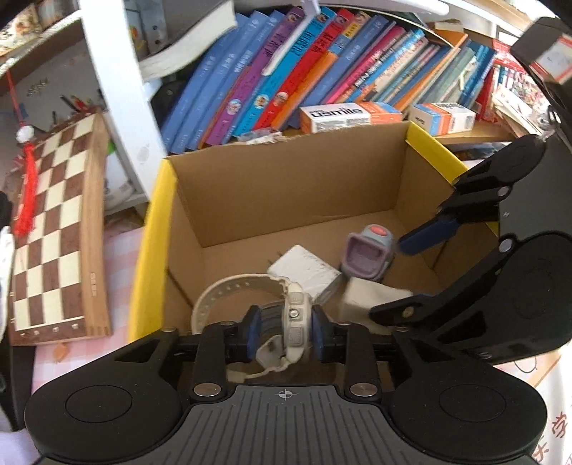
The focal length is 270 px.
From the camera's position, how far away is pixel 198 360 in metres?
0.072

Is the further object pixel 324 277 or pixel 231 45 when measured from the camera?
pixel 231 45

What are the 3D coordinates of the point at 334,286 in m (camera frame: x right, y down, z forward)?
(0.042, 0.035, 0.230)

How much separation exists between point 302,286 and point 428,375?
0.158 metres

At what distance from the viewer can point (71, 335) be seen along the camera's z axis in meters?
0.177

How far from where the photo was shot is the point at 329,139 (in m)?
0.224

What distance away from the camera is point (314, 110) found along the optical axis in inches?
13.41

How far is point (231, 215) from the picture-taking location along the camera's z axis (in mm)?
265

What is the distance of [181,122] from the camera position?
32.9 centimetres

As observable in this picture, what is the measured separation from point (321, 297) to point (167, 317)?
124mm

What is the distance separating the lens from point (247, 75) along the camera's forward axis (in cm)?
30.4

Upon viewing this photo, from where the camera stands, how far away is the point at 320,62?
30.9cm

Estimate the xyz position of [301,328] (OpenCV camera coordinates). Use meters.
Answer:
(0.006, 0.037, 0.119)

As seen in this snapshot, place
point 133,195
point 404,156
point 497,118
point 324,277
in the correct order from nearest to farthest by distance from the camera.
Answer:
point 324,277
point 404,156
point 133,195
point 497,118

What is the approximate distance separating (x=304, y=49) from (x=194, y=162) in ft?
0.778

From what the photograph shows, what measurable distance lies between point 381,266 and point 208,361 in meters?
0.180

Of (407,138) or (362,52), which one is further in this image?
(362,52)

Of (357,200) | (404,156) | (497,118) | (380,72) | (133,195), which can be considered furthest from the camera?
(497,118)

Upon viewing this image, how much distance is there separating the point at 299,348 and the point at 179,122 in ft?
1.132

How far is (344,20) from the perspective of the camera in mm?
269

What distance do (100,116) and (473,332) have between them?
1.380 ft

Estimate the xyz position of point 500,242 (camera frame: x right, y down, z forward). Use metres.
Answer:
(0.097, -0.002, 0.093)
